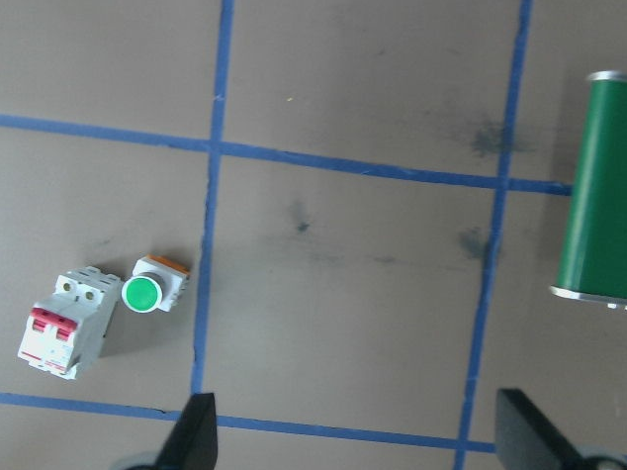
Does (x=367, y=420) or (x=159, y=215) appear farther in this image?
(x=367, y=420)

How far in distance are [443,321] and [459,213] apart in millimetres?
96

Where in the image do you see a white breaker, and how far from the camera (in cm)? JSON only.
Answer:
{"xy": [61, 326], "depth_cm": 34.7}

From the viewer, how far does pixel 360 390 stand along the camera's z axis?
0.411m

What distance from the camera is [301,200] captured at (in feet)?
1.278

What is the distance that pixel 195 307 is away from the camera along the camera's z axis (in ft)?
1.310

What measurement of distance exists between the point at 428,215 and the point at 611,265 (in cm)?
13.9

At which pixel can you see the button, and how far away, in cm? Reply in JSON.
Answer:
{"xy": [143, 293], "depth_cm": 36.7}

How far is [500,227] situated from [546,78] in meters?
0.130

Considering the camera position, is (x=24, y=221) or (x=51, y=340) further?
(x=24, y=221)

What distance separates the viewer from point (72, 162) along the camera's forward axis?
383 millimetres

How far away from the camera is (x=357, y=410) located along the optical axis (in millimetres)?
413

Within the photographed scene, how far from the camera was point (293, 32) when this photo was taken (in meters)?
0.373

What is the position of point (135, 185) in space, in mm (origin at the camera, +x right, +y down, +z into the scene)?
(-149, -42, 386)

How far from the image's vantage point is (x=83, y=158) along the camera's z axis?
1.256 feet

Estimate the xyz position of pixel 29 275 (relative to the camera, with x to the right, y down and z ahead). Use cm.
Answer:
(-24.4, 3.5, 39.4)

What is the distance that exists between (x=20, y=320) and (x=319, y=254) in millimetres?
266

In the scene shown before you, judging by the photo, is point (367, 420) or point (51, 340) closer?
point (51, 340)

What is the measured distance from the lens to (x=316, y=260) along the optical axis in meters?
0.396
